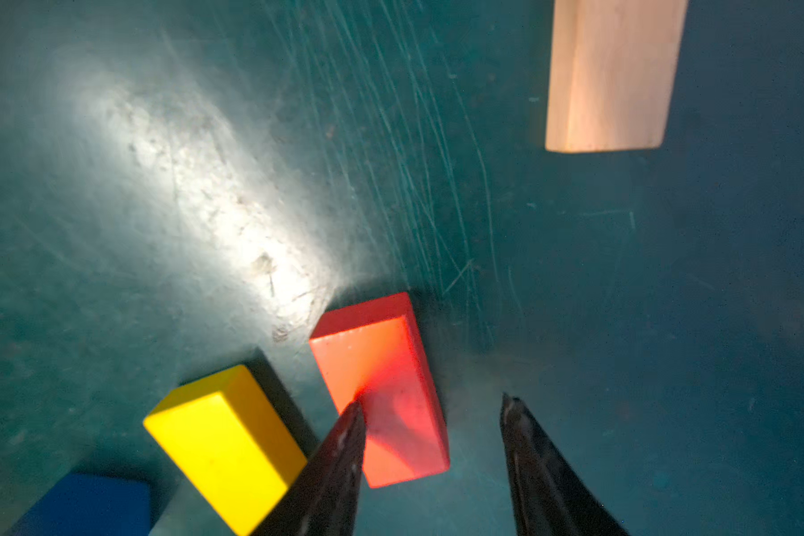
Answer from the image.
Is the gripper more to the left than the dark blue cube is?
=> No
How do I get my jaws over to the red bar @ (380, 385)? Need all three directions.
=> You'd move 0.8 inches to the left, 0.5 inches up and 0.3 inches forward.
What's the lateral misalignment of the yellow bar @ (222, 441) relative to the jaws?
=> Around 2.9 inches to the left.
